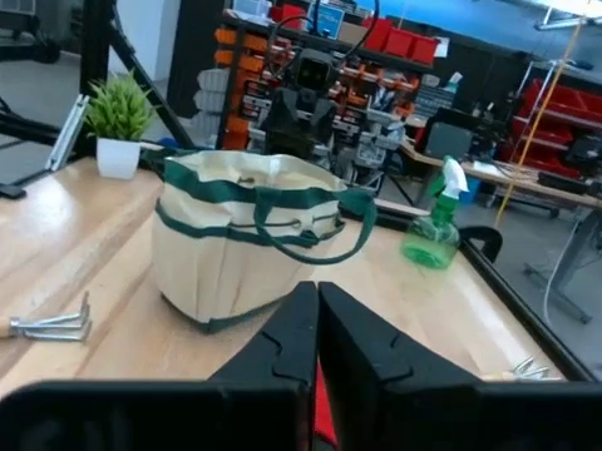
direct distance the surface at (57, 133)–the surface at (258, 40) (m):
2.08
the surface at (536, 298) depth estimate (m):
2.85
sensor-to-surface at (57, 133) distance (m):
0.75
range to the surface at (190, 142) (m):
0.73
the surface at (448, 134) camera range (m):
2.26
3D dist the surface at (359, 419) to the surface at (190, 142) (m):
0.72
